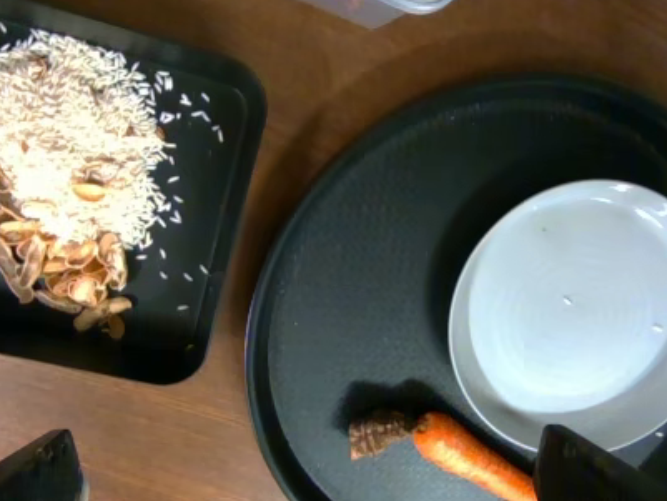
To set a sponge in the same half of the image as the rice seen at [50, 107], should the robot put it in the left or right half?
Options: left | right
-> left
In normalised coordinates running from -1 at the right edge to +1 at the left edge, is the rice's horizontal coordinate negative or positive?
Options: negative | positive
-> positive
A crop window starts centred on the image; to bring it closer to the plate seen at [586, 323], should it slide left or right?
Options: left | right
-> right
